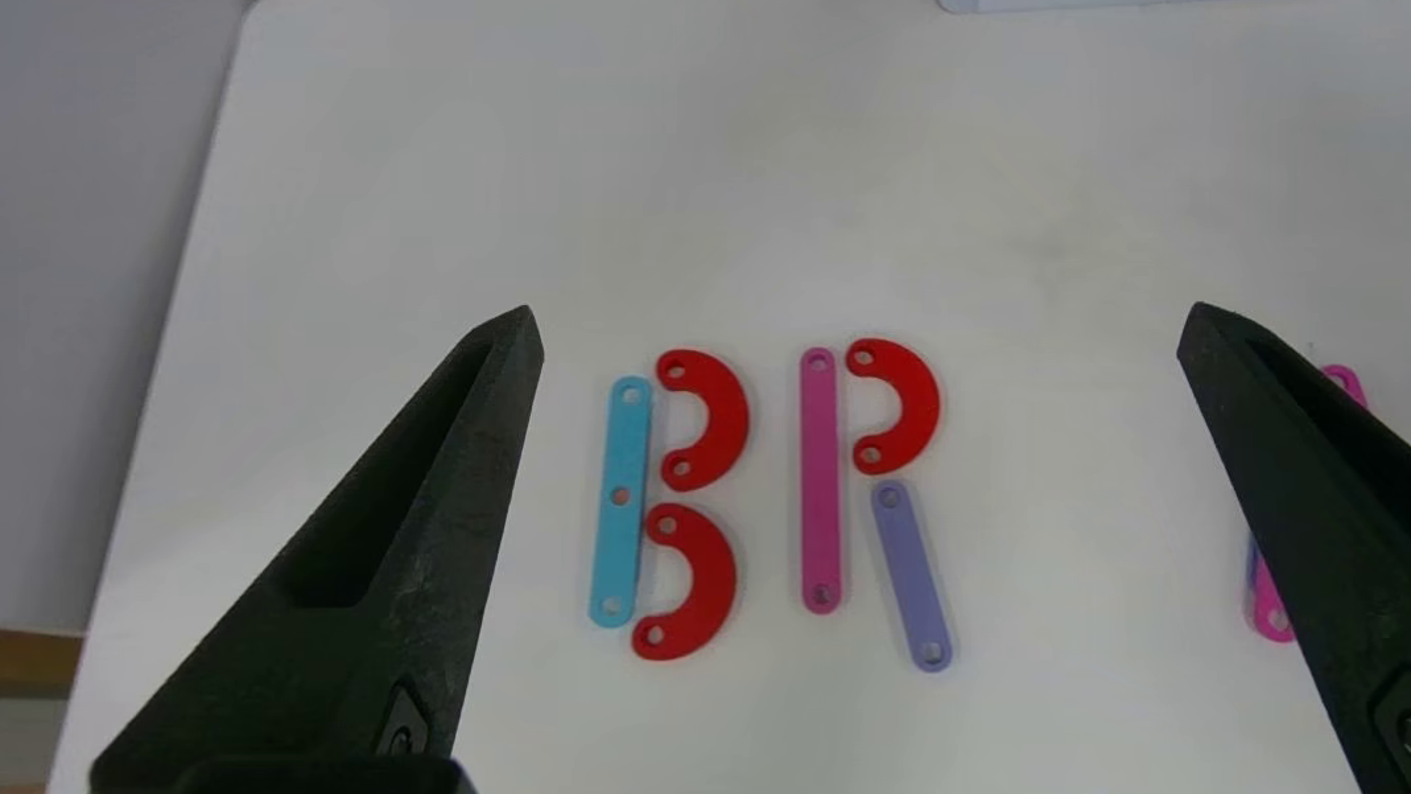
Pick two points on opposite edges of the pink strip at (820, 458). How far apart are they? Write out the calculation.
Real size ≈ 13.0 cm
Edge pixels: (820, 348), (820, 613)
Apparent size = 613 - 348 = 265 px
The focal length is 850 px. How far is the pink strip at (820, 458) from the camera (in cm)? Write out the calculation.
Depth = focal length · real size / apparent size = 850 · 13.0 / 265 = 41.7 cm
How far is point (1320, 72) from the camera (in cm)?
48.5
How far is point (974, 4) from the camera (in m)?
0.511
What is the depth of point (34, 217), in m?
0.399
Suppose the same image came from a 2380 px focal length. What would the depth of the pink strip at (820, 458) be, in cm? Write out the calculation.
Depth = focal length · real size / apparent size = 2380 · 13.0 / 265 = 116.8 cm
